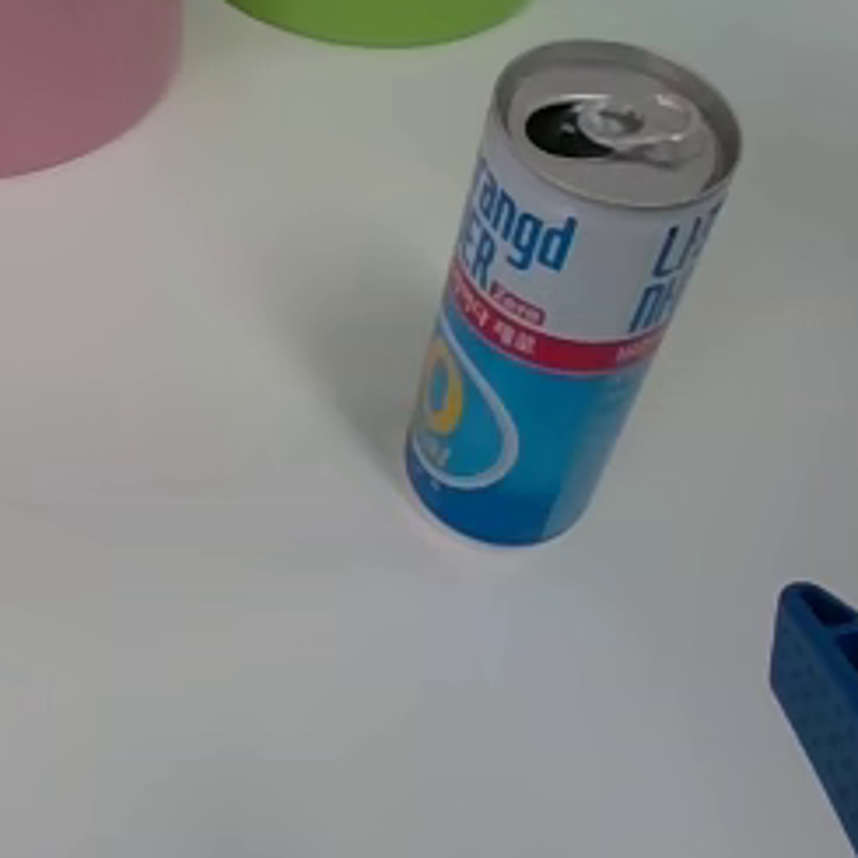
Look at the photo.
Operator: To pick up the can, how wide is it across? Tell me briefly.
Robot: Roughly 4.9 cm.
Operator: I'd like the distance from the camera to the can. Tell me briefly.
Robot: Around 27.4 cm.
